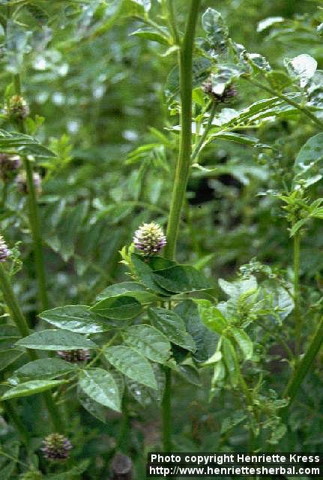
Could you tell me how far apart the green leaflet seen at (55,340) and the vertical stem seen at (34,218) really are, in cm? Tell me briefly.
That's roughly 15.3 cm.
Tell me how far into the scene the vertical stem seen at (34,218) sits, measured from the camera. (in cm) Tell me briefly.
Maybe 71.6 cm.
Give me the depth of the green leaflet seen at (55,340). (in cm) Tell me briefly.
Close to 58.6 cm.
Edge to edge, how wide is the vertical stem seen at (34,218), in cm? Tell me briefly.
About 0.7 cm, judging by the image.
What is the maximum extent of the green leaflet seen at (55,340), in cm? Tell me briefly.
Somewhere around 4.8 cm.
